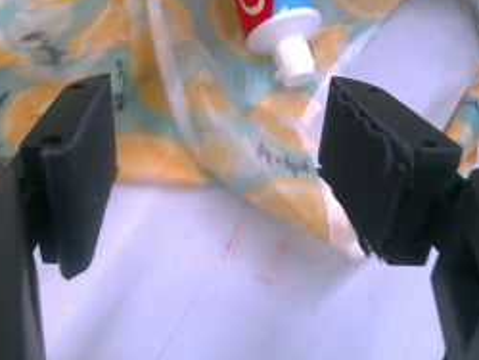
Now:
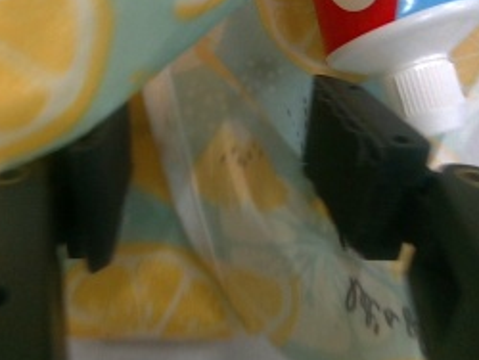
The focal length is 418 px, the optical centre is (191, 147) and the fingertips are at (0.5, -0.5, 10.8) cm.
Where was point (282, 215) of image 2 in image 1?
[228, 116]
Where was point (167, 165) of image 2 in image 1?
[169, 92]
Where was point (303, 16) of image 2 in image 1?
[236, 23]
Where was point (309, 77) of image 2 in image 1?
[240, 59]
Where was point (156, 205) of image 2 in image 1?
[160, 114]
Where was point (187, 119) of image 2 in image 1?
[180, 69]
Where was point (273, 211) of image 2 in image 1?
[224, 115]
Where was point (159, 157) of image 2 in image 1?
[164, 88]
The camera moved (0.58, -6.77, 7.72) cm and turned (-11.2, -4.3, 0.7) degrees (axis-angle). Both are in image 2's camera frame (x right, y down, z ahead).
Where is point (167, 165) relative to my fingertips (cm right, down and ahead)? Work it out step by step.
In image 1: (169, 92)
Lens distortion: small
Without the rotation = (169, 92) rotated by (11.2, 4.3, -0.7) degrees = (199, 6)
Disparity in y = 6 − 165 = -159 px
Pixels from centre = 6 − 147 = -141 px
Depth = (focal length × move down − pixels from centre × move ahead) / disparity = (418 × (-6.77) − (-141) × 7.72) / (-159) = (-2829.86 − (-1088.52)) / (-159) = -1741.34 / (-159) = 11.0 cm
Right of the camera = (x − centre x) × depth / focal length = (167 − 191) × 11.0 / 418 = -0.6 cm
Down from the camera = (y − centre y) × depth / focal length = (165 − 147) × 11.0 / 418 = 0.5 cm
Offset = (right, down, depth) − fingertips = (-0.6, 0.5, 11.0) − (0.5, -0.5, 10.8) = (-1.1, 1.0, 0.2) cm
If I closed now, would that point be between the fingertips? yes
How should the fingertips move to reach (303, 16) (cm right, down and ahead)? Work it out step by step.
In image 1: (236, 23)
Lens distortion: small
Without the rotation = (236, 23) rotated by (11.2, 4.3, -0.7) degrees = (271, -76)
Disparity in y = -76 − 16 = -92 px
Pixels from centre = -76 − 147 = -223 px
Depth = (focal length × move down − pixels from centre × move ahead) / disparity = (418 × (-6.77) − (-223) × 7.72) / (-92) = (-2829.86 − (-1721.56)) / (-92) = -1108.3 / (-92) = 12.0 cm
Right of the camera = (x − centre x) × depth / focal length = (303 − 191) × 12.0 / 418 = 3.2 cm
Down from the camera = (y − centre y) × depth / focal length = (16 − 147) × 12.0 / 418 = -3.8 cm
Offset = (right, down, depth) − fingertips = (3.2, -3.8, 12.0) − (0.5, -0.5, 10.8) = (2.7, -3.3, 1.2) cm
If I closed now, would that point be between the fingertips? no
